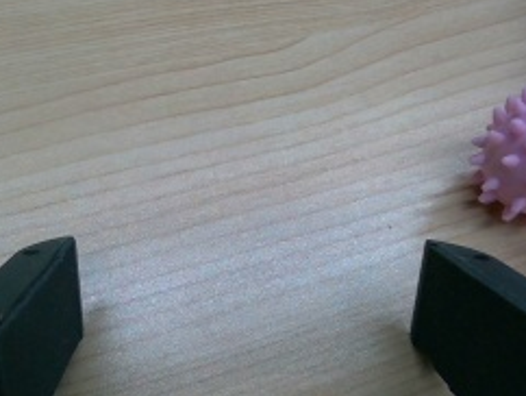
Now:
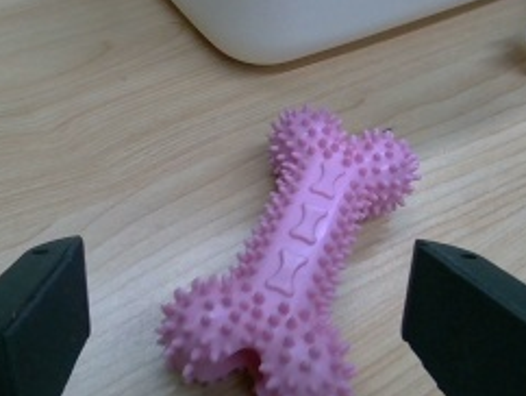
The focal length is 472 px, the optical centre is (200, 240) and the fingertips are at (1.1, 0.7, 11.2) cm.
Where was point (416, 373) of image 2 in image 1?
out of view
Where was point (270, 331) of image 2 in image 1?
out of view
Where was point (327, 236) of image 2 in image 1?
out of view
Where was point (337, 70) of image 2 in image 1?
out of view
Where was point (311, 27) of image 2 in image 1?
out of view
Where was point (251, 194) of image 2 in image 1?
out of view
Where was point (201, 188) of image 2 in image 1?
[487, 27]
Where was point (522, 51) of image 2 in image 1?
out of view
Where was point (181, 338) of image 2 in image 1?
[515, 154]
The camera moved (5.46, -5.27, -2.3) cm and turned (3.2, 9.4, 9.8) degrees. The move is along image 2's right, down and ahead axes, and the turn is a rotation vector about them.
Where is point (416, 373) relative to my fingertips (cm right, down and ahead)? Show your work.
In image 1: out of view, so can't triangulate
Depth ≈ 15.5 cm
Right of the camera = (x − centre x) × depth / focal length = (416 − 200) × 15.5 / 472 = 7.1 cm
Down from the camera = (y − centre y) × depth / focal length = (373 − 240) × 15.5 / 472 = 4.4 cm
Offset = (right, down, depth) − fingertips = (7.1, 4.4, 15.5) − (1.1, 0.7, 11.2) = (6.0, 3.7, 4.3) cm
Between the fingers? no
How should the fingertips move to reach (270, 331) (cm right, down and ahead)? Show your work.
In image 1: out of view, so can't triangulate
Depth ≈ 13.0 cm
Right of the camera = (x − centre x) × depth / focal length = (270 − 200) × 13.0 / 472 = 1.9 cm
Down from the camera = (y − centre y) × depth / focal length = (331 − 240) × 13.0 / 472 = 2.5 cm
Offset = (right, down, depth) − fingertips = (1.9, 2.5, 13.0) − (1.1, 0.7, 11.2) = (0.8, 1.8, 1.8) cm
Between the fingers? no
